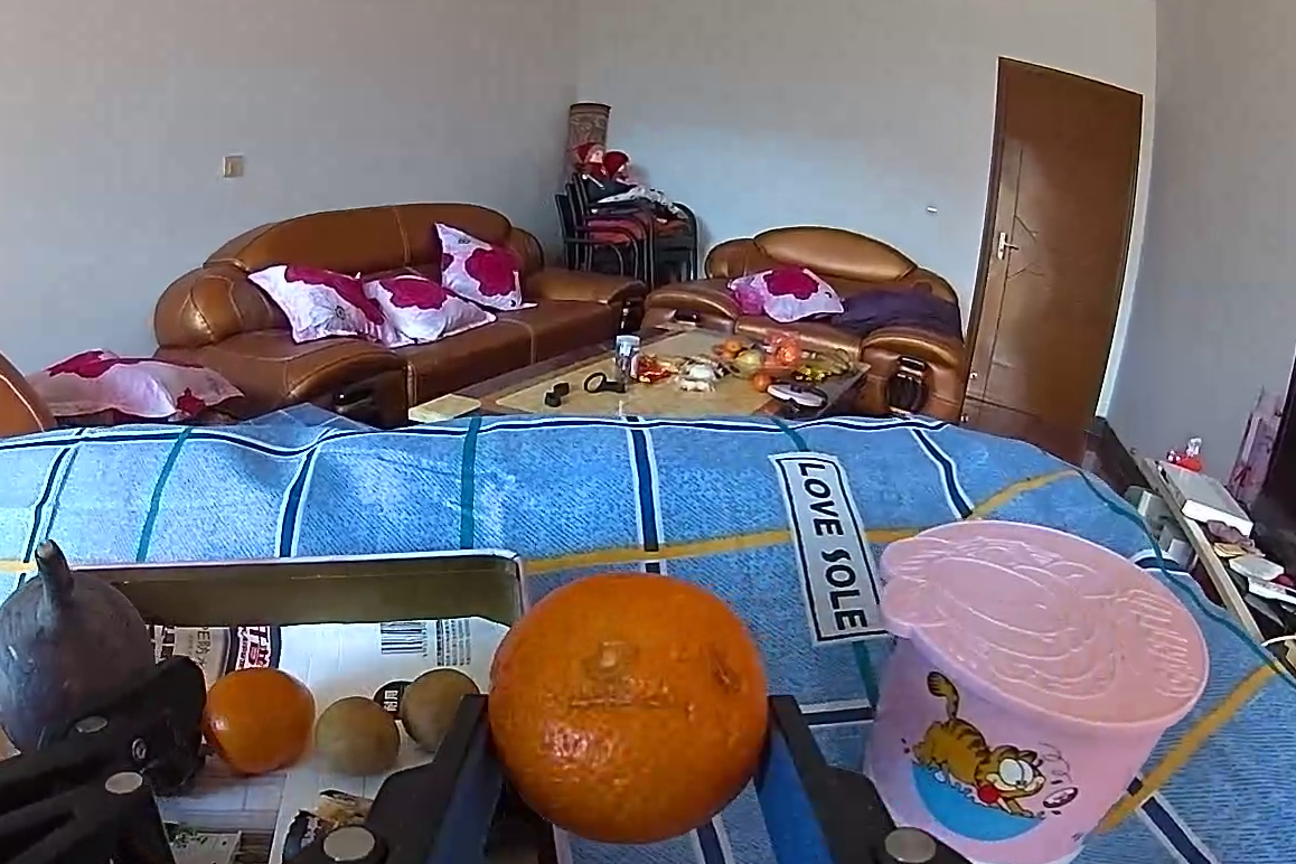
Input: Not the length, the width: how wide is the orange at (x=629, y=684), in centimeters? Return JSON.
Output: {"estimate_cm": 4.3}
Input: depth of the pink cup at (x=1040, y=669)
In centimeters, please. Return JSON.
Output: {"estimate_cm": 14.3}
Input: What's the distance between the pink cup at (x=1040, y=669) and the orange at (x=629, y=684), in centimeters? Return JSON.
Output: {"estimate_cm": 11.1}
